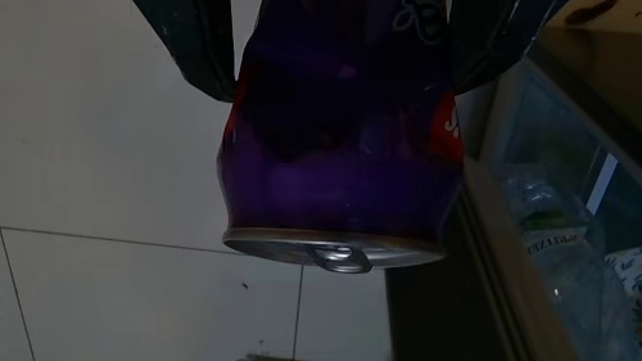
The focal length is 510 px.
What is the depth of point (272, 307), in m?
0.838
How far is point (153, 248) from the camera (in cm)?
80.9
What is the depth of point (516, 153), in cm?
57.5
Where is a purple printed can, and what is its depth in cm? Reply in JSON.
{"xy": [342, 152], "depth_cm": 8.4}
